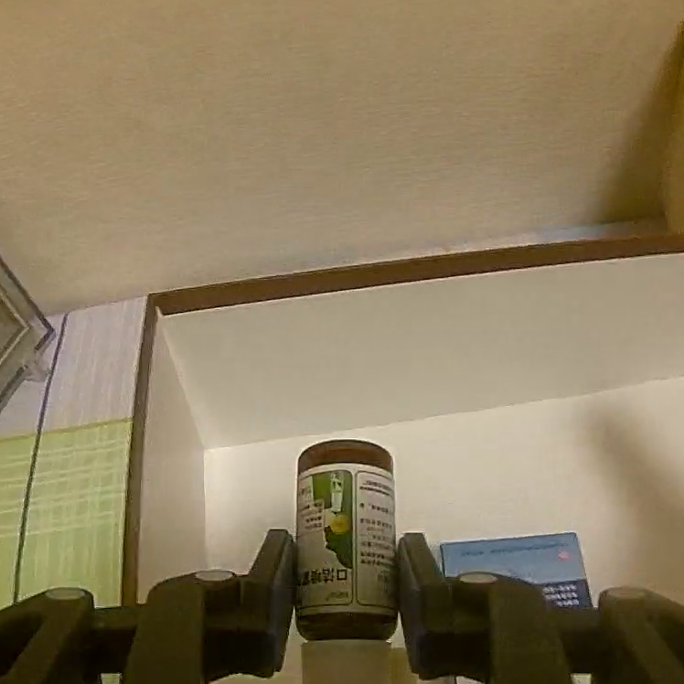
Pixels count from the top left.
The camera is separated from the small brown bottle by 15 centimetres.
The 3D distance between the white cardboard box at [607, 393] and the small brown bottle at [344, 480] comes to 30 centimetres.
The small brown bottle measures 2 centimetres across.
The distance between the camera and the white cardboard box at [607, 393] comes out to 40 centimetres.
